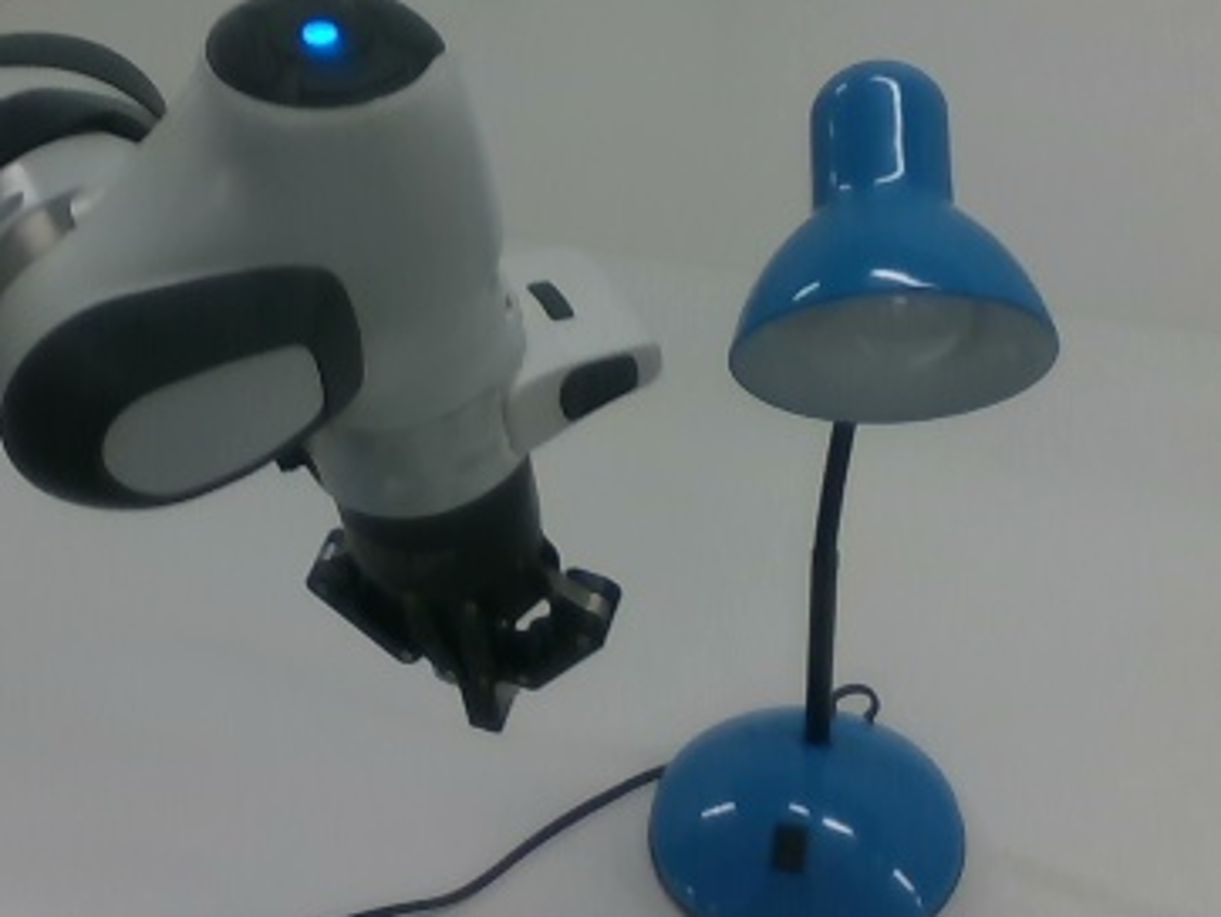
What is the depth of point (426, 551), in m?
0.73
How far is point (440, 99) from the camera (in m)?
0.61
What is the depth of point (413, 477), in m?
0.69
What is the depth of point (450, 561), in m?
0.73
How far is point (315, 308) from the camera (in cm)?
61.4
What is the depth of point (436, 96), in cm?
60.8
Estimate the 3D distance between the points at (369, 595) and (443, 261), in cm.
23.2
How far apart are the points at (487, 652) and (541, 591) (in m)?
0.04
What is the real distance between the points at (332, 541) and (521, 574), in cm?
9.6
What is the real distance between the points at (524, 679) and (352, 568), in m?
0.08
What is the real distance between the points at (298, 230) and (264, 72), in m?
0.05
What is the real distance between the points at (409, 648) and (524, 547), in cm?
9.9
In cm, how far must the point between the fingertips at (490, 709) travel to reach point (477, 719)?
1.3
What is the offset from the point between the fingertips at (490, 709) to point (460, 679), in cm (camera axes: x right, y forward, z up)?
-1.3, -3.0, 1.8
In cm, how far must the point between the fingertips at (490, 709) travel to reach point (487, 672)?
5.1
